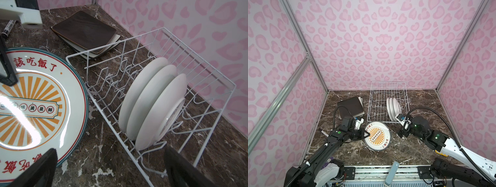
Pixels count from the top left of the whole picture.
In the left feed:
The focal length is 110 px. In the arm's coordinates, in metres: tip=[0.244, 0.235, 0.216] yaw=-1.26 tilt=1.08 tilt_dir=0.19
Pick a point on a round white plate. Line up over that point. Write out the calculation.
Round white plate: pixel (18, 114)
Spot straight below the gripper: (90, 165)
Offset right in the picture ≈ -0.134 m
Offset up in the picture ≈ 0.064 m
Picture right, in the arm's axes = (cos(yaw), sin(yaw)) = (cos(-1.26), sin(-1.26)) = (0.306, -0.952)
Picture up, in the arm's axes = (-sin(yaw), cos(yaw)) = (0.952, 0.306)
Move = offset right × picture right + offset up × picture up = -0.134 × (0.306, -0.952) + 0.064 × (0.952, 0.306) = (0.020, 0.147) m
New position = tip + move = (0.244, 0.235) + (0.020, 0.147) = (0.264, 0.382) m
Length of the move = √(0.020² + 0.147²) = 0.148 m
Lined up already (within 0.02 m)? 0.148 ≥ 0.02, so no
